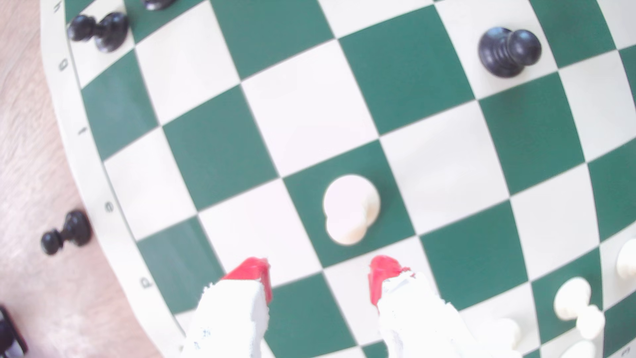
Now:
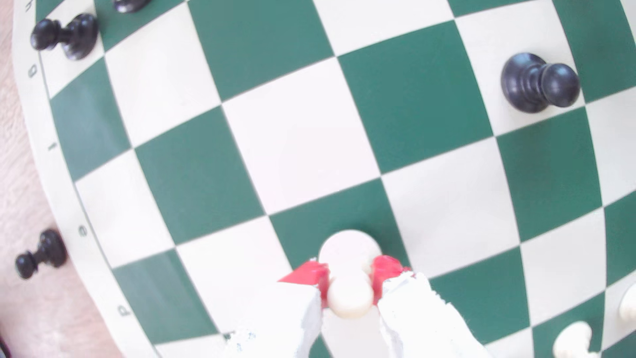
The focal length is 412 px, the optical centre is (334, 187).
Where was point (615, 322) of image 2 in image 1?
[613, 279]
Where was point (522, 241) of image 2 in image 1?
[511, 194]
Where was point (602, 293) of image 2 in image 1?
[597, 249]
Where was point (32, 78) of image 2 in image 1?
[63, 71]
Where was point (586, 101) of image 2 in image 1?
[559, 67]
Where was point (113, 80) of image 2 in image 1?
[142, 68]
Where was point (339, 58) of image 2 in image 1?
[339, 40]
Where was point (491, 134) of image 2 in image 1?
[473, 98]
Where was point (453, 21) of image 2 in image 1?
[433, 5]
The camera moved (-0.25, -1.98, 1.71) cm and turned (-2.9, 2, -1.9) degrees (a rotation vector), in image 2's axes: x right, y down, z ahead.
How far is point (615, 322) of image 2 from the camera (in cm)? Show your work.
In image 1: (613, 279)
Lens distortion: too large to triangulate
Depth ≈ 12.7 cm
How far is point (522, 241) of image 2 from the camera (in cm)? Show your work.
In image 1: (511, 194)
Lens distortion: too large to triangulate
Depth ≈ 12.1 cm
